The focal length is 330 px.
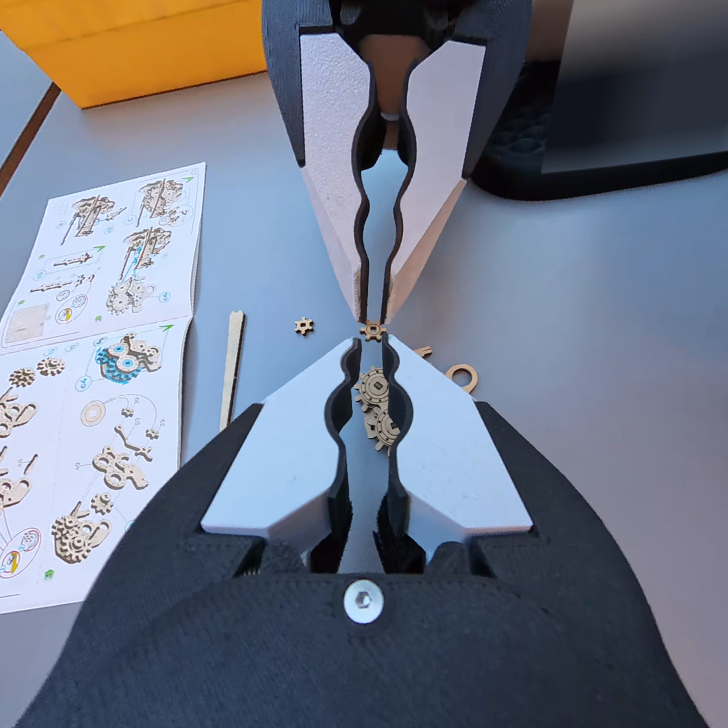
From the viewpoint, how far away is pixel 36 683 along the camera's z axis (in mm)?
151

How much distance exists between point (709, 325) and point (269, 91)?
0.385 meters

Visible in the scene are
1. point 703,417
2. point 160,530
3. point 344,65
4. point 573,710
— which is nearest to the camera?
point 573,710

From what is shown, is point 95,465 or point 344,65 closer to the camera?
point 344,65

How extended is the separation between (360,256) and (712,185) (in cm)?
23.4

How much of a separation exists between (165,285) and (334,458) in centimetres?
21.5

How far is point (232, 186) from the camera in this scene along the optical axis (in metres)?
0.270

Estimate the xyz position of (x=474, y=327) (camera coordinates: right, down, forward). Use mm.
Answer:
(63, -21, 188)

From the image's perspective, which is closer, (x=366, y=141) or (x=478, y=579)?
(x=478, y=579)

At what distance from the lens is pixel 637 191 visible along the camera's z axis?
0.680 feet

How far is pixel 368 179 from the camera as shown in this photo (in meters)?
0.250

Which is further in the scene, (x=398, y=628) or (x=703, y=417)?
(x=703, y=417)

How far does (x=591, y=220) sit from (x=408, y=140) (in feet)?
0.475

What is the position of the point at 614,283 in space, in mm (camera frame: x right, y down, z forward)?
(142, -45, 185)

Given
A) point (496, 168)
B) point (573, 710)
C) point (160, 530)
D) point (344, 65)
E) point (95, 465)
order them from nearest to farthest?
point (573, 710) → point (160, 530) → point (344, 65) → point (95, 465) → point (496, 168)

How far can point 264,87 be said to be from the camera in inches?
12.68

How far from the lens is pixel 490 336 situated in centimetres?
18.4

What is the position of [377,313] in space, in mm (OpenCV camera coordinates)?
(9, -31, 202)

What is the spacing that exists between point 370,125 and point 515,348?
0.125m

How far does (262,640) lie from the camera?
46mm

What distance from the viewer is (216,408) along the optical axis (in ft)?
0.634

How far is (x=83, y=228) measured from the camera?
10.90 inches

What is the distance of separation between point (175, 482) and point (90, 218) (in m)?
0.311
